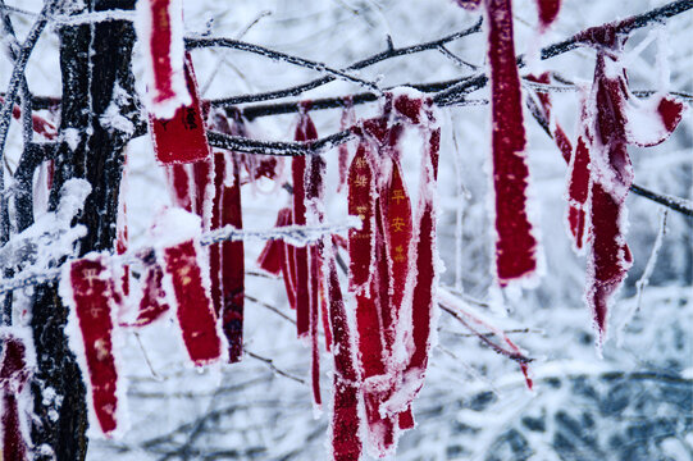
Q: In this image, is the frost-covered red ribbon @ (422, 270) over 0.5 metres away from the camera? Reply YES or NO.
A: YES
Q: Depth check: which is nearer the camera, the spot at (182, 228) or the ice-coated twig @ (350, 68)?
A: the spot at (182, 228)
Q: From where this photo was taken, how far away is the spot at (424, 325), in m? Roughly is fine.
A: around 0.80 metres
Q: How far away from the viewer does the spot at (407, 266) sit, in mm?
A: around 810 millimetres
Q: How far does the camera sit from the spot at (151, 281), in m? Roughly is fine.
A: around 0.77 metres
